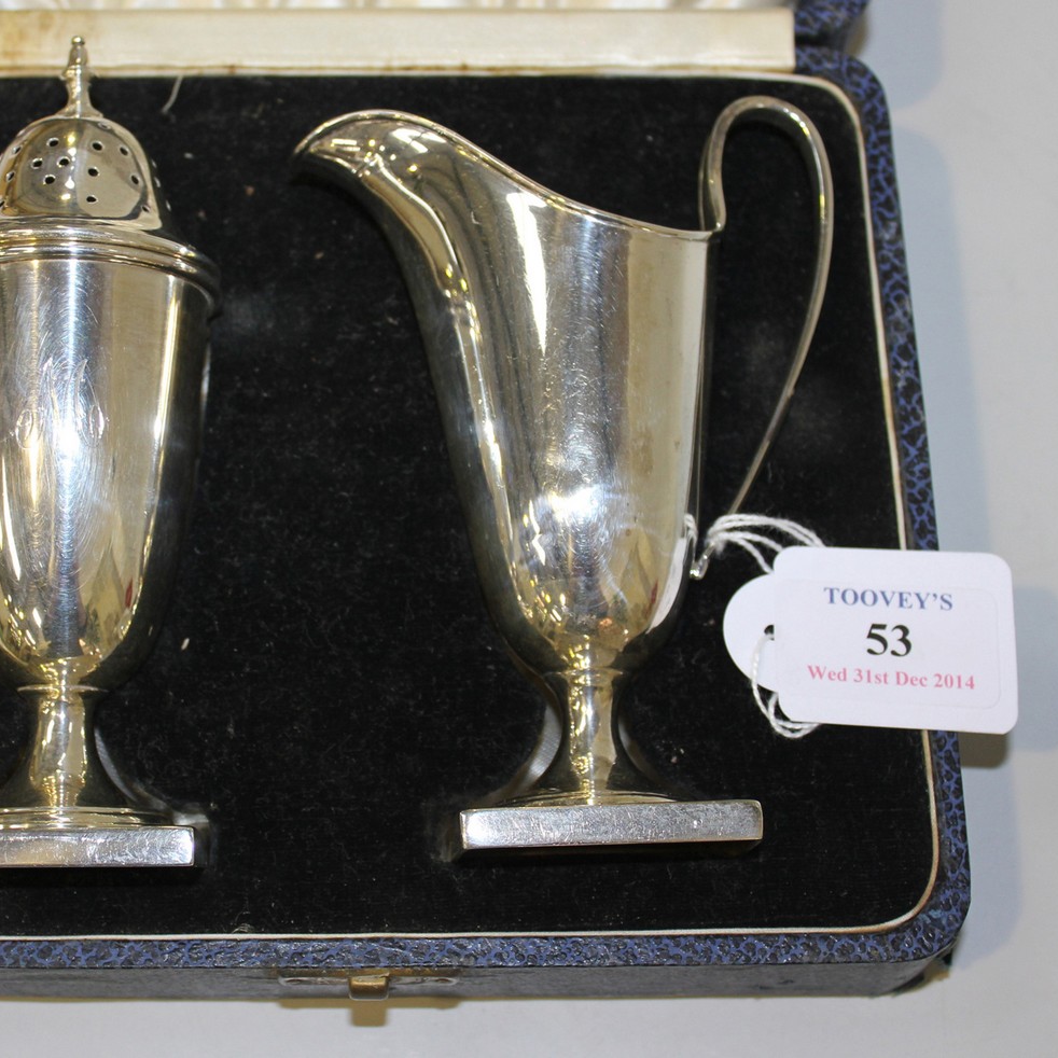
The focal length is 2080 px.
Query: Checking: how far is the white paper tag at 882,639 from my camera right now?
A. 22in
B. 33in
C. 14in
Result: C.
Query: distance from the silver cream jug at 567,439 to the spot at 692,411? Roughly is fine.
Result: 1in
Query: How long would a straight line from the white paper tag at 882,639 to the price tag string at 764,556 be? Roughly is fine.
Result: 1in
